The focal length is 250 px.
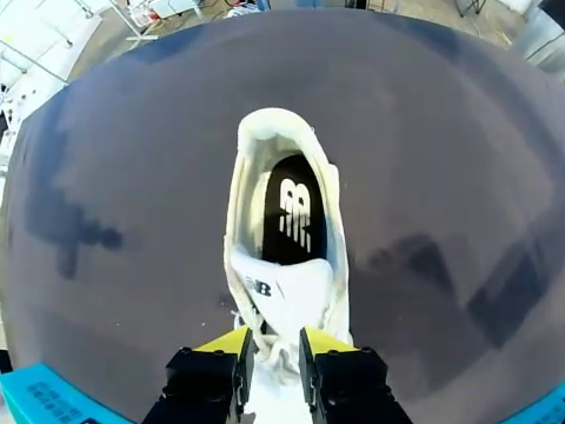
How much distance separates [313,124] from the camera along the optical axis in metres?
0.26

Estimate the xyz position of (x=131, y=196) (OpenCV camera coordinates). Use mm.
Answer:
(-194, -24, 278)

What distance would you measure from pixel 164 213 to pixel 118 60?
0.37m

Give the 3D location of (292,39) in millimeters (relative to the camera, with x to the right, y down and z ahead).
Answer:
(15, -245, 291)

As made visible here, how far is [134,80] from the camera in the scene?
321mm

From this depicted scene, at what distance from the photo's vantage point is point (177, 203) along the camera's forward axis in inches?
10.48

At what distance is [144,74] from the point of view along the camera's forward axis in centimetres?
31.9

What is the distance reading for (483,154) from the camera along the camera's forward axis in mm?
231

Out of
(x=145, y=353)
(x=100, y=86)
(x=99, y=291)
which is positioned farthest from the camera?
(x=100, y=86)

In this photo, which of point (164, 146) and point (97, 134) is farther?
point (97, 134)

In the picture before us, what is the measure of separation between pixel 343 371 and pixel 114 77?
525mm

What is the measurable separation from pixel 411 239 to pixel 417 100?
6.74 inches

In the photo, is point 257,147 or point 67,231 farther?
point 67,231

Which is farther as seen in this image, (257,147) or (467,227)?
(467,227)

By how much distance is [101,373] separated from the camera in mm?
240

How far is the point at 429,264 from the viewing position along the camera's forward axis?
0.722 feet

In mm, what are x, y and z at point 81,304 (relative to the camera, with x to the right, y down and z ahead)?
(-301, 131, 263)

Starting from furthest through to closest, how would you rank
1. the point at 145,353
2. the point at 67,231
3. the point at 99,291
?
the point at 67,231, the point at 99,291, the point at 145,353

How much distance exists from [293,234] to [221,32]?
0.34m

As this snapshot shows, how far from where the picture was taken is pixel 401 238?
0.23 metres

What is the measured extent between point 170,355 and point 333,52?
1.418ft

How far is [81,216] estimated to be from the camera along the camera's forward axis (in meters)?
0.29

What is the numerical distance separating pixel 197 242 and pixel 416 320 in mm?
246
